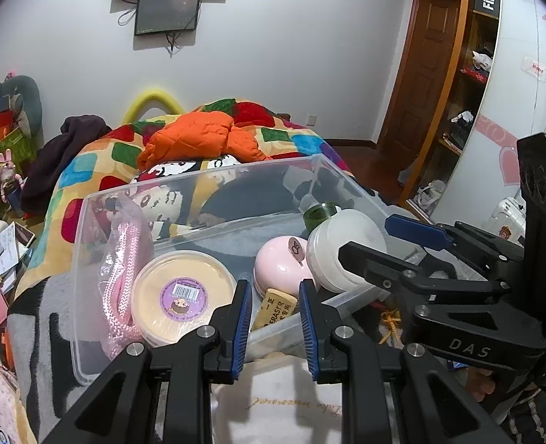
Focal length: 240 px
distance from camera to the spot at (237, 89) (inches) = 60.6
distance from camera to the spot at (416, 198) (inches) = 56.2
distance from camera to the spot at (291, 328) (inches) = 4.6
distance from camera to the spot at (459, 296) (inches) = 3.3
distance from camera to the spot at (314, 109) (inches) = 74.9
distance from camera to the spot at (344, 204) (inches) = 9.6
